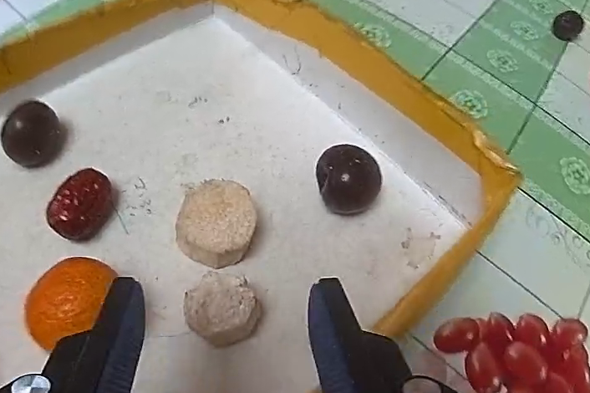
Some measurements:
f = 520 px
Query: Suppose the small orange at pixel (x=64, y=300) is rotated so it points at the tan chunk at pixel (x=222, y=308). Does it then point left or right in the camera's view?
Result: right
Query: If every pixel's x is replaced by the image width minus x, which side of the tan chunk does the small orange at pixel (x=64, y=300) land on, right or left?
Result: right
